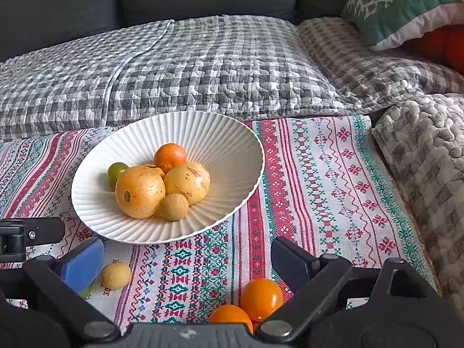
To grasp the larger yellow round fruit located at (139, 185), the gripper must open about 0.05 m.
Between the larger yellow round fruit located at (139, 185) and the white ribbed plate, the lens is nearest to the larger yellow round fruit.
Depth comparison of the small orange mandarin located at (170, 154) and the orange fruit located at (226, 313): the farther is the small orange mandarin.
